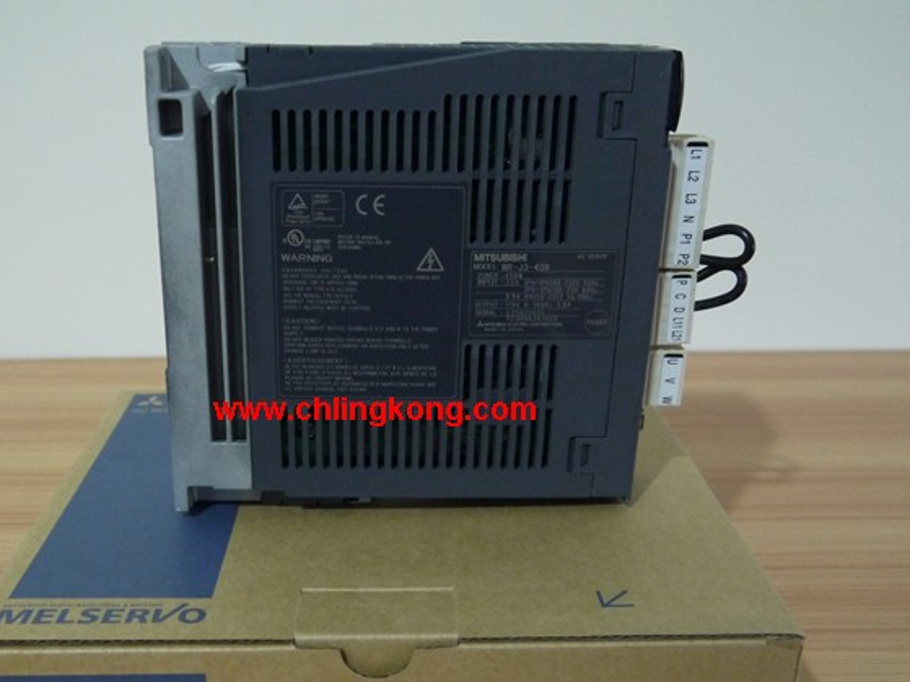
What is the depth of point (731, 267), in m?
0.379
